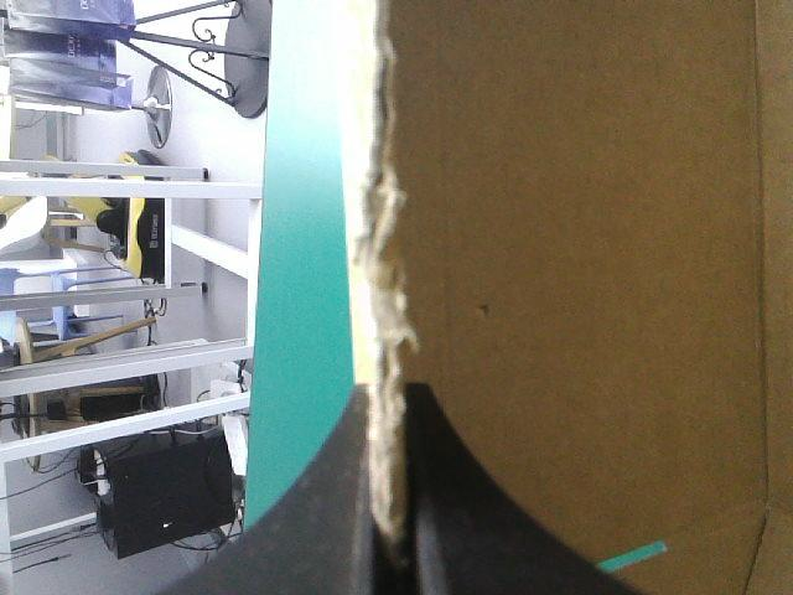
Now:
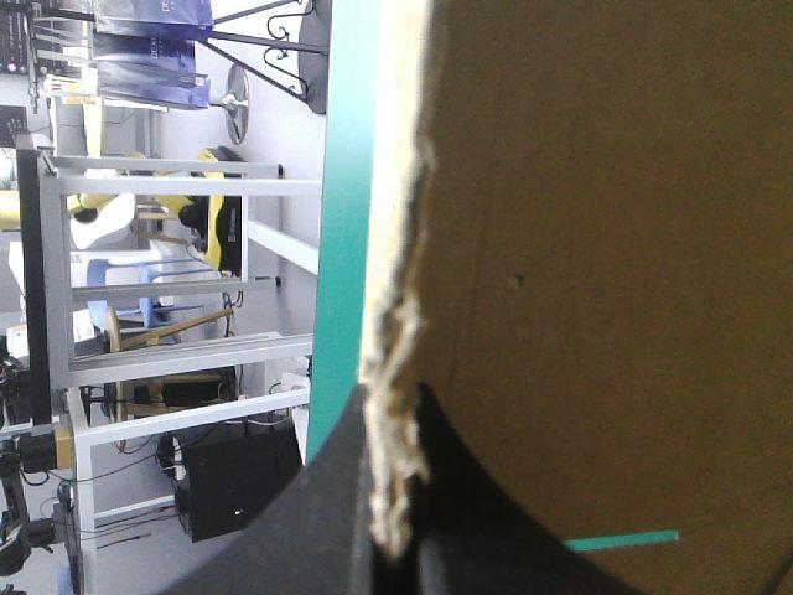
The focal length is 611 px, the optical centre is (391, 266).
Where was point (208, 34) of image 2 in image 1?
[130, 34]
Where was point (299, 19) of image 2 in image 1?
[225, 22]
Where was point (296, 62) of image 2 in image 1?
[223, 65]
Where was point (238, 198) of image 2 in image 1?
[161, 202]
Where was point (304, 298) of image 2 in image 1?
[232, 303]
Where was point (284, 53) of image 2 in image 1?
[210, 56]
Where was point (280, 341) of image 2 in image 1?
[208, 347]
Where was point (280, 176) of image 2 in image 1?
[205, 179]
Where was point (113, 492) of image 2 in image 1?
[29, 512]
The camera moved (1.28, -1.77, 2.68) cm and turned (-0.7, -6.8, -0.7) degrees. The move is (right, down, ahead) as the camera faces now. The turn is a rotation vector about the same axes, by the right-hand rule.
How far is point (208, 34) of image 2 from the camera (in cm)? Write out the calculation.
Match in image 1: (130, 34)
Lens distortion: small
Corrected for the turn = (130, 34) rotated by (0.7, 6.8, 0.7) degrees = (214, 33)
Parallax in x = 214 - 208 = 6 px, too small to triangulate
Estimated depth ≈ 225.7 cm
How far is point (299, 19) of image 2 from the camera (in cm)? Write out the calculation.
Match in image 1: (225, 22)
Lens distortion: small
Corrected for the turn = (225, 22) rotated by (0.7, 6.8, 0.7) degrees = (303, 18)
Parallax in x = 303 - 299 = 4 px, too small to triangulate
Estimated depth ≈ 265.5 cm
